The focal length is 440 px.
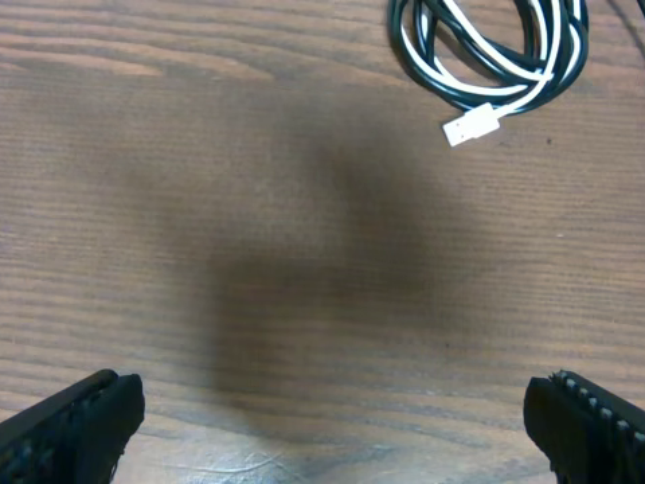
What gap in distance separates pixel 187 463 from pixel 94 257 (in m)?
0.103

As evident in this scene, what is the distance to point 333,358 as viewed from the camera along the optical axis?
19.6 centimetres

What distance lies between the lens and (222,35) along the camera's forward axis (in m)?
0.246

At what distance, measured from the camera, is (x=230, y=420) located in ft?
0.621

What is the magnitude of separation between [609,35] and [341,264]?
20.7cm

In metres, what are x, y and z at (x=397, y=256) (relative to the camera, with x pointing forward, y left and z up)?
(0.209, -0.036, -0.007)

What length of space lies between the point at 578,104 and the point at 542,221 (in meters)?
0.074

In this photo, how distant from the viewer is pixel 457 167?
22.2 centimetres

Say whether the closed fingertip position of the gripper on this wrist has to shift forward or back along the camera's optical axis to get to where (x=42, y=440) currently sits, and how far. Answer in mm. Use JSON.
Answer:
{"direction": "back", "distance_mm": 29}

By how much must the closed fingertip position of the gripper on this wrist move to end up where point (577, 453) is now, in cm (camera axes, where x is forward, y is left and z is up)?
(-2.0, -4.3, -0.4)

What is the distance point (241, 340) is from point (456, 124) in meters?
0.150

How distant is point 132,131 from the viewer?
22.9cm

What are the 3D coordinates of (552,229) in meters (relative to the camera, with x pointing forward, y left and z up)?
(0.212, -0.114, 0.006)

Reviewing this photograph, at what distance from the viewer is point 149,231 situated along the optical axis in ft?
0.700

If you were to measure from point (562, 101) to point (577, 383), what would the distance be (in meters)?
0.200

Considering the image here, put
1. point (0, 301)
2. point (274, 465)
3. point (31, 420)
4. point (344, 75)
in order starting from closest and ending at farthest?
1. point (31, 420)
2. point (274, 465)
3. point (0, 301)
4. point (344, 75)

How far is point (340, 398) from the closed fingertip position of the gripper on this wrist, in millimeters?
102

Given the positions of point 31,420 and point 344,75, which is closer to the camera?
point 31,420

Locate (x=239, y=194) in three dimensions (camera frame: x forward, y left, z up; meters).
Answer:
(0.218, 0.041, 0.024)

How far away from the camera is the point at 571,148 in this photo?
224 millimetres

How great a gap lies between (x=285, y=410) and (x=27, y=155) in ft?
0.596

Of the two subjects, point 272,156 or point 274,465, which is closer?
point 274,465

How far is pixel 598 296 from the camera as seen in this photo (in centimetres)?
20.2

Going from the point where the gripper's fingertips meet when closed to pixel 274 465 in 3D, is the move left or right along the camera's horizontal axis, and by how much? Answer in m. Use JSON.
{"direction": "left", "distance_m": 0.022}

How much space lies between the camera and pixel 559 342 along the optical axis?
19.6cm

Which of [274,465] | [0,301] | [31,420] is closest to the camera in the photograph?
[31,420]

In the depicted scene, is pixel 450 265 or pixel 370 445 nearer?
pixel 370 445
